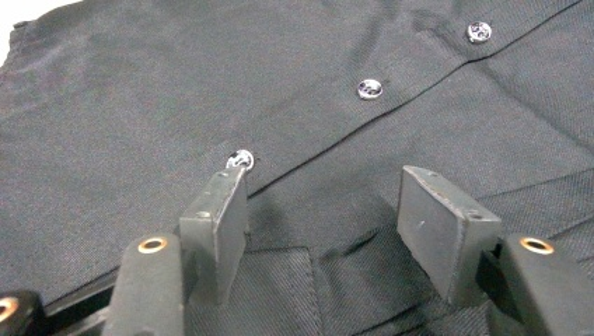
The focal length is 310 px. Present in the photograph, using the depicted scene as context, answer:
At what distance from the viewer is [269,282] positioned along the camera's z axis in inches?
3.46

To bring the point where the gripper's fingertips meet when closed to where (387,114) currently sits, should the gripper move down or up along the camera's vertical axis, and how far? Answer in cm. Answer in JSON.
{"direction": "up", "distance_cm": 2.9}

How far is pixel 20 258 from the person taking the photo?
111 mm

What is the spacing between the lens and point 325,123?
0.127 meters

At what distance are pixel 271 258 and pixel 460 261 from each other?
52 millimetres

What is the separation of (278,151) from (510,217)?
82 millimetres

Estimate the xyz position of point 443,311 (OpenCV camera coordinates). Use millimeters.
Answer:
(36, 35, 74)

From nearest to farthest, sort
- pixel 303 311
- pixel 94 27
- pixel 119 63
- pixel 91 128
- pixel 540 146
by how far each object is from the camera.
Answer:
pixel 303 311, pixel 540 146, pixel 91 128, pixel 119 63, pixel 94 27

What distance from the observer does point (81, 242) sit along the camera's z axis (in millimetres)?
112

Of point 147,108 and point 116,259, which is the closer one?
point 116,259

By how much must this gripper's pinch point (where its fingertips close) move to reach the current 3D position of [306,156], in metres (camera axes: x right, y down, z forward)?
(-0.005, -0.011, 0.008)

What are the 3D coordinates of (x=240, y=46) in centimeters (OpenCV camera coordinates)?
(-2.9, -6.3, 15.8)

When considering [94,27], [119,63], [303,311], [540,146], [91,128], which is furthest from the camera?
[94,27]

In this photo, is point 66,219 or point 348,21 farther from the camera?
point 348,21

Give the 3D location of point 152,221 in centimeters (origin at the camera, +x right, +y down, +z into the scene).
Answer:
(-5.1, 1.9, 10.7)

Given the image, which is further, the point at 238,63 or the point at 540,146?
the point at 238,63

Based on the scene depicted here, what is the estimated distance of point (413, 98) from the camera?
0.426 feet

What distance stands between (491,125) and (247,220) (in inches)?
4.01

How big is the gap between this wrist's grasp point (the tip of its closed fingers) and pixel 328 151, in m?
0.016

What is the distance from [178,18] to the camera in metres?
0.176

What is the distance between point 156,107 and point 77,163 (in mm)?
41

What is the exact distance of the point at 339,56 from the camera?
0.483ft

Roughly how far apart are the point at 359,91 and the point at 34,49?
193mm

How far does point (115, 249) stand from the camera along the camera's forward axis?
0.105 meters

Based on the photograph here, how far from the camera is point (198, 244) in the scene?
0.066 m

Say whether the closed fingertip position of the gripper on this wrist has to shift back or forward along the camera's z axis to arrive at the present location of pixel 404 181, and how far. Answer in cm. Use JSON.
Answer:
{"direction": "back", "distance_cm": 2.8}

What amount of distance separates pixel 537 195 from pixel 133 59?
0.631 ft
